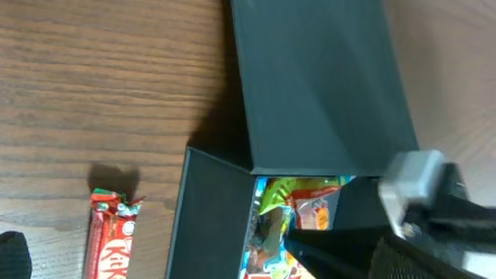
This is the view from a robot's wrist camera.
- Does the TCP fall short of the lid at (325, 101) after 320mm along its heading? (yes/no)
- no
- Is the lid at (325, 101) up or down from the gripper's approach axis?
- down
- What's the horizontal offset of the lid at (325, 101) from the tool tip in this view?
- 96mm to the right
